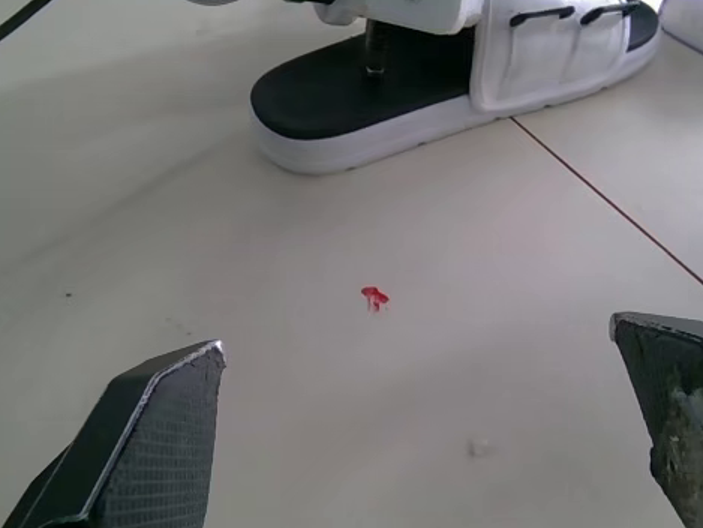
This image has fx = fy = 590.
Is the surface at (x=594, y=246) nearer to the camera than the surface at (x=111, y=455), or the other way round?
In this photo, of the surface at (x=111, y=455) and the surface at (x=594, y=246), the one closer to the camera is the surface at (x=111, y=455).
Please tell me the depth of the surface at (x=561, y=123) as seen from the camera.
In this image, the depth of the surface at (x=561, y=123) is roughly 34.7 centimeters.
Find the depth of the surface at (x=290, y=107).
The distance from the camera to the surface at (x=290, y=107) comes out to 31.7 centimeters.
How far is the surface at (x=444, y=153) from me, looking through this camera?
The z-distance from the camera to the surface at (x=444, y=153) is 33.6 centimeters.
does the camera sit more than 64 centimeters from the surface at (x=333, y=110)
no
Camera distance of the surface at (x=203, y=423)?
The depth of the surface at (x=203, y=423) is 9.4 centimeters.
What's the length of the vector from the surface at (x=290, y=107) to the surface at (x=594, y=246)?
The actual distance between the surface at (x=290, y=107) and the surface at (x=594, y=246) is close to 17.2 centimeters.
